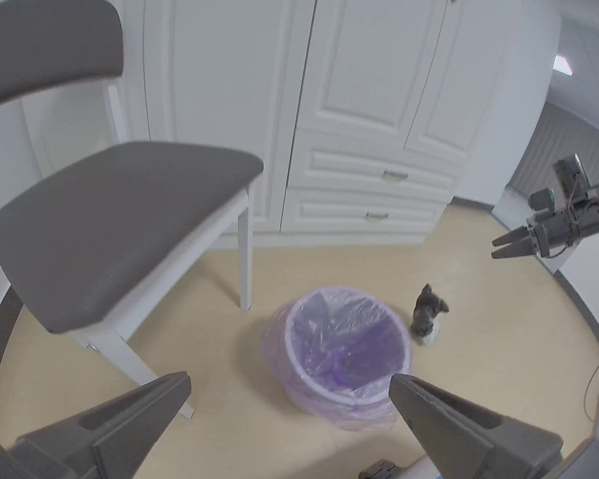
What is the distance between the camera and the spot at pixel (180, 117), in centimeters? Round it. Just the number. -> 50
Please tell me the depth of the spot at pixel (126, 223) as seen from the camera. Measure in centimeters. Round it. Just the number. -> 18
Which one is farther, camera-wise: the spot at pixel (148, 150) or the spot at pixel (227, 380)? -> spot at pixel (227, 380)
What distance is the spot at pixel (230, 167) from the camera at, in centimeters? Round it. Just the number. -> 32
distance camera the spot at pixel (430, 259)
Measure in centimeters. Round it. Just the number. -> 102
For this image, determine the depth of the spot at pixel (245, 91). Measure in centimeters. Round it. Just the number. -> 51
How much distance lies between the spot at pixel (180, 117) and the spot at pixel (227, 380), point to point, in centimeters? Round it. Just the number. -> 68
